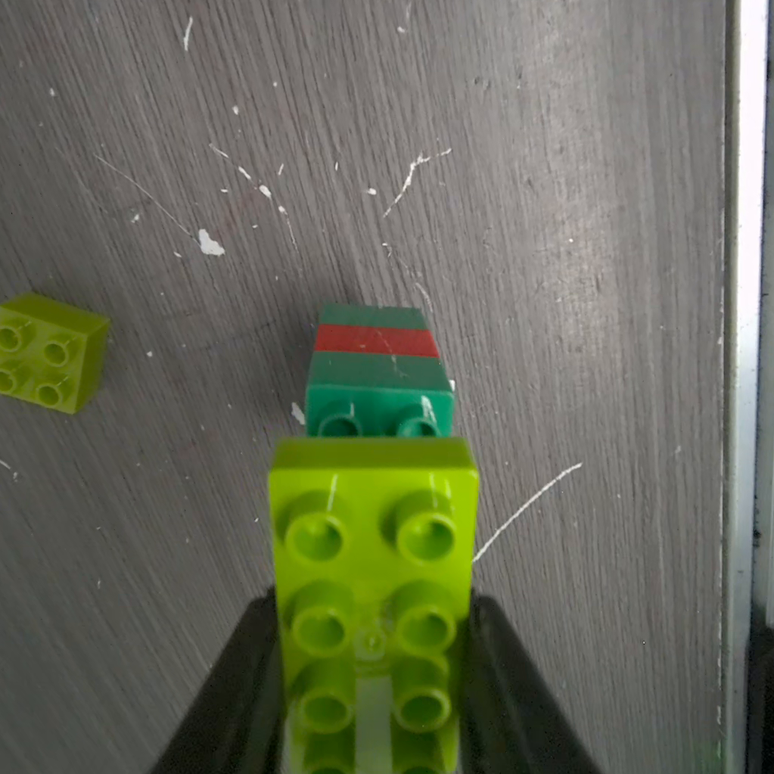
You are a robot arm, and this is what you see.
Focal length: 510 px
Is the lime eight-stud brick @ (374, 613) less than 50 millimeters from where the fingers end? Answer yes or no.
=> Yes.
